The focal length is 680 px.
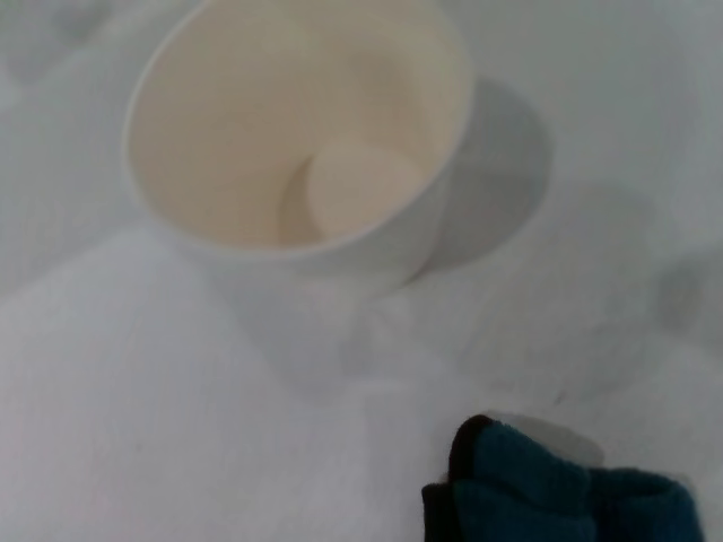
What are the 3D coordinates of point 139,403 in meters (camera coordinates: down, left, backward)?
(0.044, 0.077, -0.232)

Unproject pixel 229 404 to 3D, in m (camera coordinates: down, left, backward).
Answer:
(0.044, 0.046, -0.227)

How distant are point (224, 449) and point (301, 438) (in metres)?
0.03

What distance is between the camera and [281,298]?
233 millimetres

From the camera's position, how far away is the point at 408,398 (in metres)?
0.22

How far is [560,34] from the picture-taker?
0.24 metres

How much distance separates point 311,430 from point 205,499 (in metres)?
0.04

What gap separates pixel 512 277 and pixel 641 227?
0.142ft

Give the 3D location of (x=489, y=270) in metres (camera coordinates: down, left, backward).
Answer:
(-0.001, -0.040, -0.224)

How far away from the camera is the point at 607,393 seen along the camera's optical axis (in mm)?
209

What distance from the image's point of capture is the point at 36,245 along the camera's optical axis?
0.25m

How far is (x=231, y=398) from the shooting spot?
0.746ft

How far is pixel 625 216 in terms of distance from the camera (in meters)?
0.22

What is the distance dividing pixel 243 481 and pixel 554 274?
120 mm

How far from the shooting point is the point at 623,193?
22.4 cm

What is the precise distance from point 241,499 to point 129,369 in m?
0.06

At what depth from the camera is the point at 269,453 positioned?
22.1 cm

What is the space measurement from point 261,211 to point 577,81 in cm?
11.7
